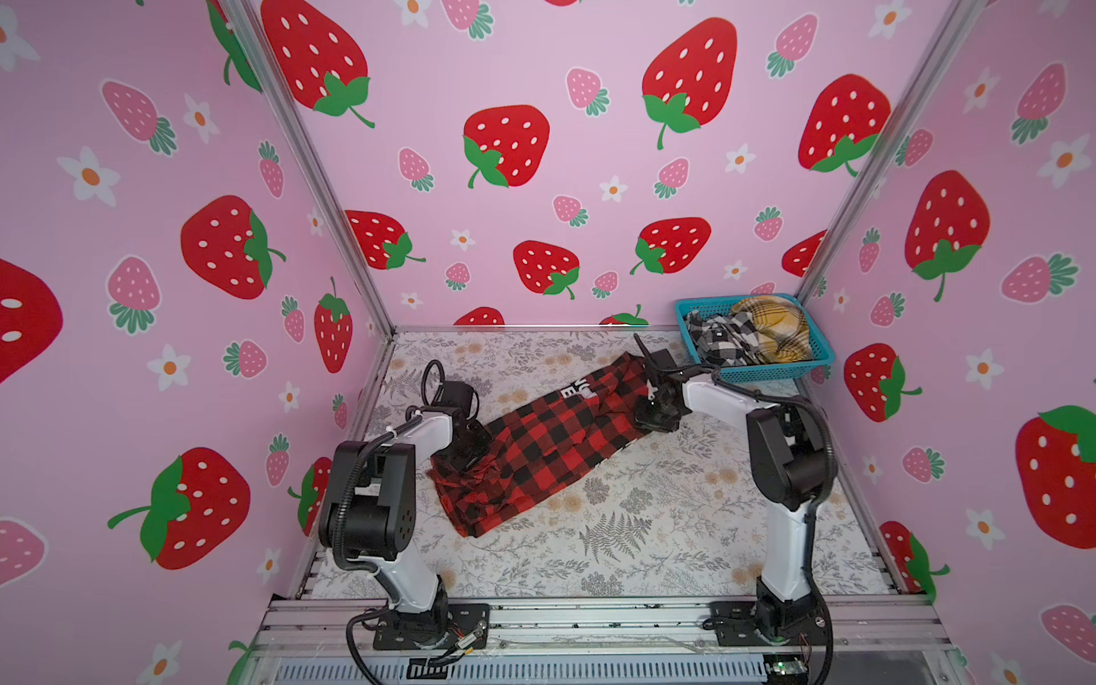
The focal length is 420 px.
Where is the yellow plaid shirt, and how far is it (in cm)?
(782, 330), 109.0 cm
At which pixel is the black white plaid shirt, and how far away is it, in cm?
(731, 340), 107.9 cm
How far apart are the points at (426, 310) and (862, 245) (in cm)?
112.6
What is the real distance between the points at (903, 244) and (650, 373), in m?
0.563
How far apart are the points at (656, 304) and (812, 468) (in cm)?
73.4
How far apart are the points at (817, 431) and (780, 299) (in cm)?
69.9
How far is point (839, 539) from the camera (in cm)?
85.3
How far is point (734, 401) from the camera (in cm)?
63.0
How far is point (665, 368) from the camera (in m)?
0.841
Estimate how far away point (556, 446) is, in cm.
96.0
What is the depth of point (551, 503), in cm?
91.0
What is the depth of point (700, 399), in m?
0.706
